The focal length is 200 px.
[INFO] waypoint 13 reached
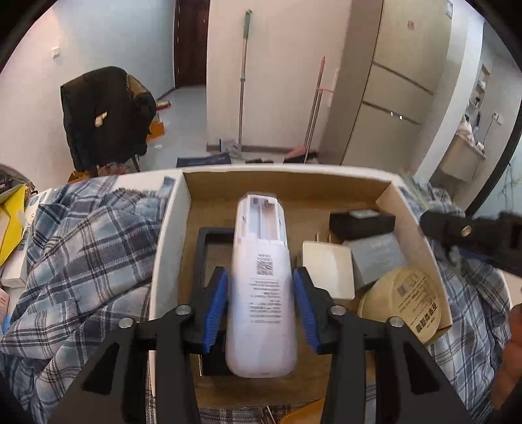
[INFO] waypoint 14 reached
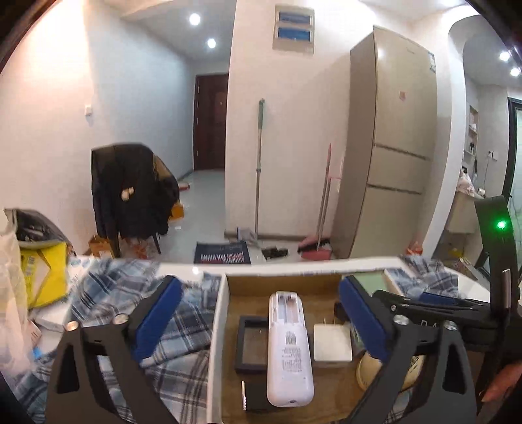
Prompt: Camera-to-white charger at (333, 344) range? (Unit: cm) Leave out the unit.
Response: 17.7

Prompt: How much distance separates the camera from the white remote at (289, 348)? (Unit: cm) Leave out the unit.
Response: 15.6

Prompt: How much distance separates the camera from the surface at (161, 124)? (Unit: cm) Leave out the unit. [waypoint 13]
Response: 167.8

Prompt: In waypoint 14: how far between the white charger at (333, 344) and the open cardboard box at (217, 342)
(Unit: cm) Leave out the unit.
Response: 12.2

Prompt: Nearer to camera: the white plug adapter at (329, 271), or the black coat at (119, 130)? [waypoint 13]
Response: white plug adapter

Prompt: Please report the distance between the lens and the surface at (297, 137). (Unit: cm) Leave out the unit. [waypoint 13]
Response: 149.7

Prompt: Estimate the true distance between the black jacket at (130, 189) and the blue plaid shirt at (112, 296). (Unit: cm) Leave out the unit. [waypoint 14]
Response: 109.5

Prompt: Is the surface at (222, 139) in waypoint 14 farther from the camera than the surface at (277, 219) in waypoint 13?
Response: yes

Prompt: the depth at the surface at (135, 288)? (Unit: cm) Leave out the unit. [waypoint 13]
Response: 13.7

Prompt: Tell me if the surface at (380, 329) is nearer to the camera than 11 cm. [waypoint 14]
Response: yes

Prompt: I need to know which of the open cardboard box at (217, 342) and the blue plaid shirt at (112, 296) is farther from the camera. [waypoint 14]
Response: blue plaid shirt

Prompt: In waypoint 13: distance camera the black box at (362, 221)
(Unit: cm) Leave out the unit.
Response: 17.0

